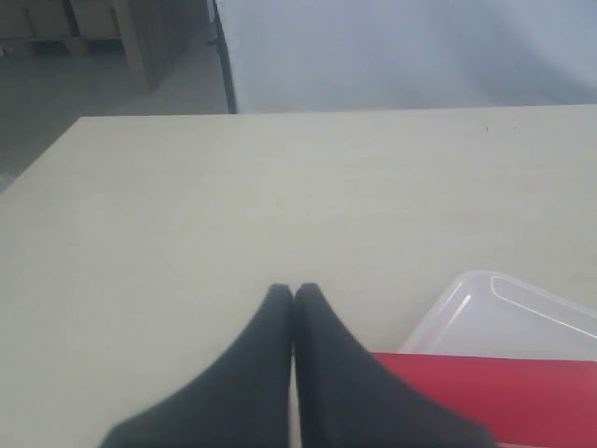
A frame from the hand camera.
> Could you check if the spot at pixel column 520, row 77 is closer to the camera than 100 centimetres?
Yep.
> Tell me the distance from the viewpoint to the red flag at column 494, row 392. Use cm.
Around 25.2 centimetres.
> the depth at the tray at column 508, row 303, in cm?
Around 34.2 centimetres.
